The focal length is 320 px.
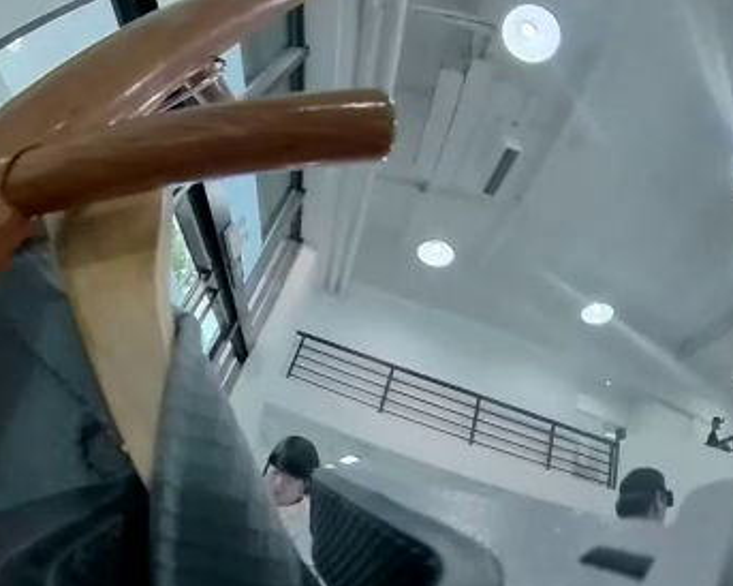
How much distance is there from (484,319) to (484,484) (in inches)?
112.33

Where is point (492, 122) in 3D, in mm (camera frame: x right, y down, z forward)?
(1491, -1867, 3572)

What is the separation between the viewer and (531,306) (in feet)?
18.770

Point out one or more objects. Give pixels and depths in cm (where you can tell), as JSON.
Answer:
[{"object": "curved peg", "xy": [191, 152], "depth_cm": 6.8}, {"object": "grey garment", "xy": [223, 503]}]

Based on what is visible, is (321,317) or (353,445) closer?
(353,445)

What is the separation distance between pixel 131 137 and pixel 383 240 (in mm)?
5482

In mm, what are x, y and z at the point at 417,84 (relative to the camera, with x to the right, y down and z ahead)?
(695, -2313, 3481)

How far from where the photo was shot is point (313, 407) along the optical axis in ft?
15.677

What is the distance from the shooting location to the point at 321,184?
389.0cm

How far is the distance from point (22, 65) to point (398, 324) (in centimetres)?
578.4

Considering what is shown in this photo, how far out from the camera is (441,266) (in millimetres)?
5610

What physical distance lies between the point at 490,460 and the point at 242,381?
4075 mm

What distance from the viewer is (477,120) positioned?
359.0 cm

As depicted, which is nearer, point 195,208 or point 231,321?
point 195,208

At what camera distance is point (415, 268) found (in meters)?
5.769

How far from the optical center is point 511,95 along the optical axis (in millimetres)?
3261

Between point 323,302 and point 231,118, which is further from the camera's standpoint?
point 323,302

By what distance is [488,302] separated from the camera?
5911 mm
